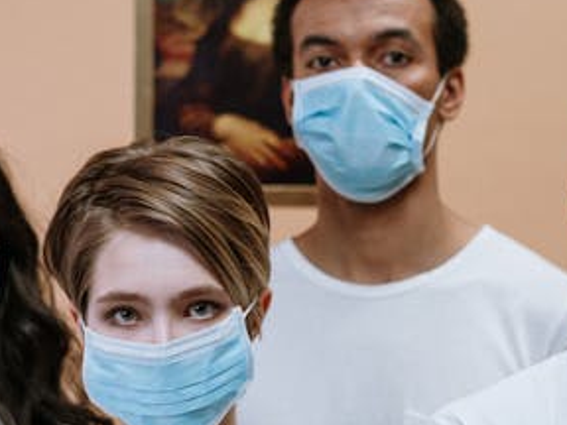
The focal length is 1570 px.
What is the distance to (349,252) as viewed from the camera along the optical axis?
2645 mm

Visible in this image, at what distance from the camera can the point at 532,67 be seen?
368 centimetres

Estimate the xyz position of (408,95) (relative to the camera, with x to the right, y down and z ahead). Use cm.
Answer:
(21, -19, 260)

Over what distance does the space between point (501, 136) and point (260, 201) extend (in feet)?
5.49

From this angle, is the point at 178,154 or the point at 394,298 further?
the point at 394,298

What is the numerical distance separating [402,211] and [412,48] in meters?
0.27

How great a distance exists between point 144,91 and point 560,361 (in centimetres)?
181

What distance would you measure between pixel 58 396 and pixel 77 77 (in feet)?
4.32

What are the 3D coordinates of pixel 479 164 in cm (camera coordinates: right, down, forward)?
(46, -11, 368)

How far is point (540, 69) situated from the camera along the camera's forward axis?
3680 mm

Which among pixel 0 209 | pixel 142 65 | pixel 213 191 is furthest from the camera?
pixel 142 65

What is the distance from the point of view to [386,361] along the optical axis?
2520 millimetres

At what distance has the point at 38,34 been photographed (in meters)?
3.71

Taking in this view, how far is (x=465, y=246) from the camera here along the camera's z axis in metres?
2.63

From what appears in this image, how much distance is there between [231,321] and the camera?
6.59 ft

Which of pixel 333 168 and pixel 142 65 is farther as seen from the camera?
pixel 142 65

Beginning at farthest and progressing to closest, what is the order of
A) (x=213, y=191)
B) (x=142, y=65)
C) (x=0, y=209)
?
(x=142, y=65) > (x=0, y=209) > (x=213, y=191)

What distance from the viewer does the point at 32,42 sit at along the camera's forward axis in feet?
12.2

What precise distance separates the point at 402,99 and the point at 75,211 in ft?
2.38

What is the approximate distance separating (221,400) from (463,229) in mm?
792

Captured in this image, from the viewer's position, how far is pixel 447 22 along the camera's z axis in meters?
2.72

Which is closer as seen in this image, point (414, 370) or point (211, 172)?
point (211, 172)

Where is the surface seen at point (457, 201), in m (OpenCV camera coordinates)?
(0.41, -0.03, 3.67)
